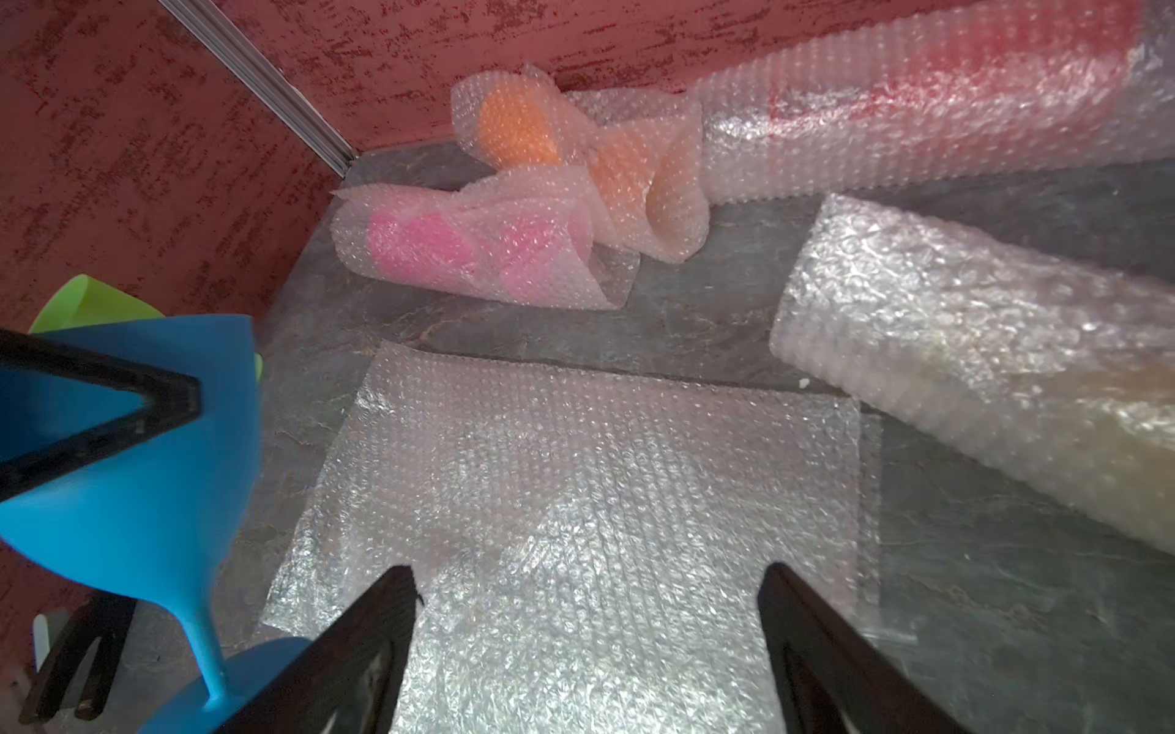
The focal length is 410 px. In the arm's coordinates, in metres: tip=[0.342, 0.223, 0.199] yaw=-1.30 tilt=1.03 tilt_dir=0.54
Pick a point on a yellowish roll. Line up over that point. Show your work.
Yellowish roll: at (986, 393)
Going straight down, the gripper lands at: (705, 606)
Offset right in the picture: about 0.141 m
Offset up in the picture: about 0.076 m
Picture right, in the arm's axes = (cos(yaw), sin(yaw)) = (cos(-1.30), sin(-1.30)) = (0.267, -0.964)
Picture up, in the arm's axes = (-sin(yaw), cos(yaw)) = (0.964, 0.267)
Move = offset right * picture right + offset up * picture up = 0.141 * (0.267, -0.964) + 0.076 * (0.964, 0.267) = (0.111, -0.116) m
Target = tip + move = (0.342, 0.223) + (0.111, -0.116) = (0.453, 0.107) m
Length of the move = sqrt(0.111^2 + (-0.116)^2) = 0.161 m
Lined up before moving (within 0.02 m)? 0.161 >= 0.02, so no
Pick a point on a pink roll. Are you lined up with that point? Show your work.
Pink roll: at (445, 255)
Going straight down, the gripper lands at: (705, 606)
Offset right in the picture: about -0.173 m
Offset up in the picture: about 0.243 m
Picture right, in the arm's axes = (cos(yaw), sin(yaw)) = (cos(-1.30), sin(-1.30)) = (0.267, -0.964)
Picture up, in the arm's axes = (-sin(yaw), cos(yaw)) = (0.964, 0.267)
Move = offset right * picture right + offset up * picture up = -0.173 * (0.267, -0.964) + 0.243 * (0.964, 0.267) = (0.188, 0.232) m
Target = tip + move = (0.342, 0.223) + (0.188, 0.232) = (0.530, 0.455) m
Length of the move = sqrt(0.188^2 + 0.232^2) = 0.299 m
Lined up (within 0.02 m)? 0.299 >= 0.02, so no
